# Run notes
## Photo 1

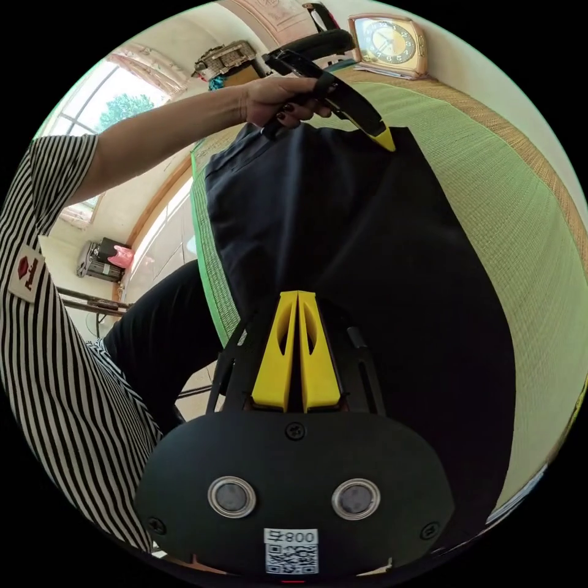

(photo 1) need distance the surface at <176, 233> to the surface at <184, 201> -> 49.1 cm.
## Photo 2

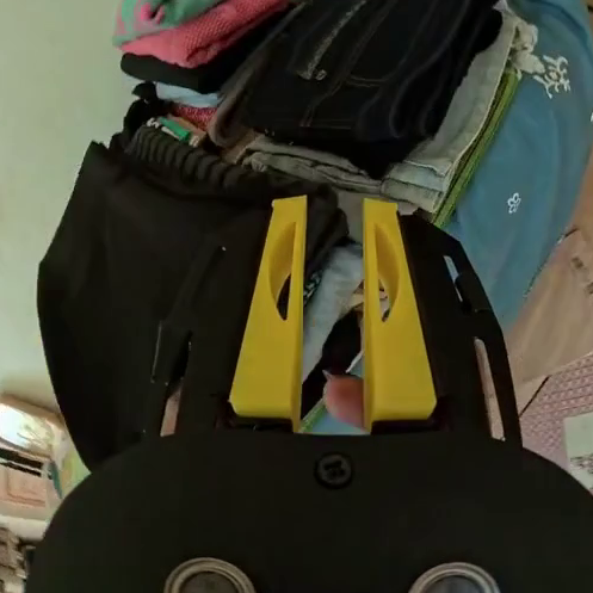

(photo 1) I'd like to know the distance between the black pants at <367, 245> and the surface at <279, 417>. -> 14.5 cm.
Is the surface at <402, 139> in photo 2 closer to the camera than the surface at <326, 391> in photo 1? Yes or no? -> No.
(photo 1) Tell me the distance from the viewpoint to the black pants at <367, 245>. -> 14.1 cm.
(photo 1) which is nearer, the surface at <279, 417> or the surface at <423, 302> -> The surface at <279, 417>.
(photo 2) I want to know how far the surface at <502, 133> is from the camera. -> 21.5 cm.
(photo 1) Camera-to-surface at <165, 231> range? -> 167.1 cm.
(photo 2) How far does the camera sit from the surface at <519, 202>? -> 24.9 cm.
